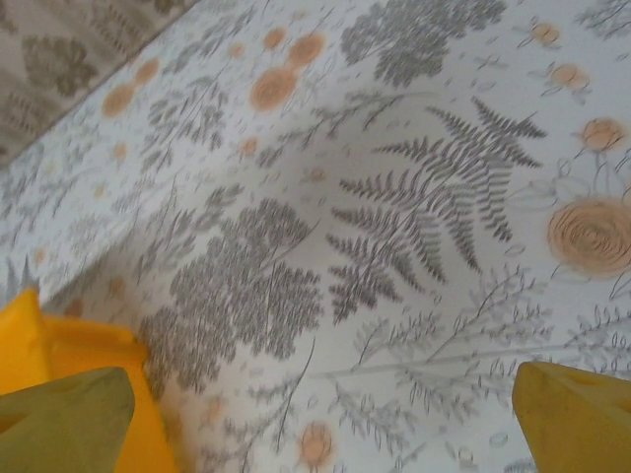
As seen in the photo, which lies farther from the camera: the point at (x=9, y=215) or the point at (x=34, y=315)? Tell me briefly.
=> the point at (x=9, y=215)
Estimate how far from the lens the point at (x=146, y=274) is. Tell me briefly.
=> Roughly 0.285 meters.
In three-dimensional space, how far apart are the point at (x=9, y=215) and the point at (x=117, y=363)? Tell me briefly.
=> About 0.257 meters.
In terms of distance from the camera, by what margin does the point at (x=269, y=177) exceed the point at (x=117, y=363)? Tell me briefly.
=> 0.041 meters, approximately.
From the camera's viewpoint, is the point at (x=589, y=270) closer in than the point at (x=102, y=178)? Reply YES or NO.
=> YES.
